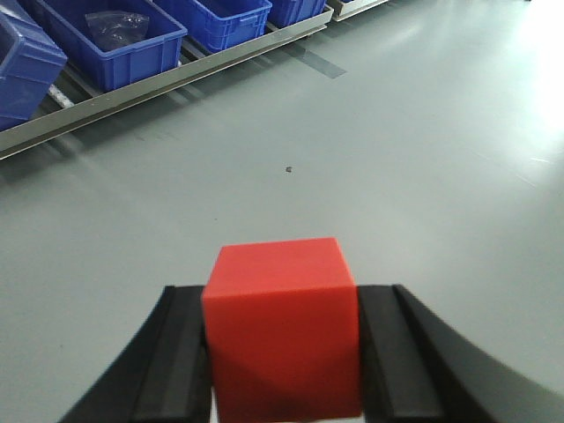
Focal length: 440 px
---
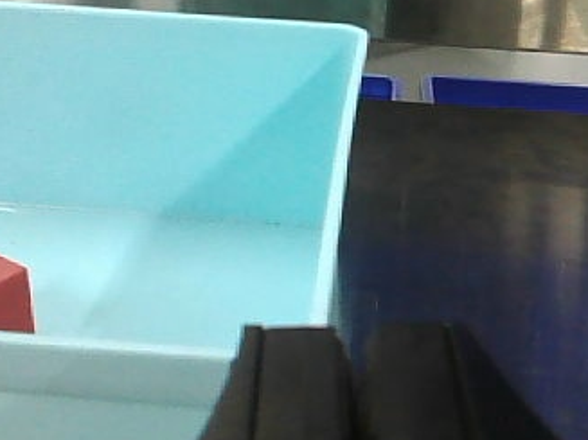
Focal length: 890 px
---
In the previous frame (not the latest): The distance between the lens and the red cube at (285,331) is 0.3 feet.
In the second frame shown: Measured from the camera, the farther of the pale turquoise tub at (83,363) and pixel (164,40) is pixel (164,40).
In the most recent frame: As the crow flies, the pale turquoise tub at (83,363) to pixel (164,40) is 0.7 feet.
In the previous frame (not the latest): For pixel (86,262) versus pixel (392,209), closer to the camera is pixel (86,262).
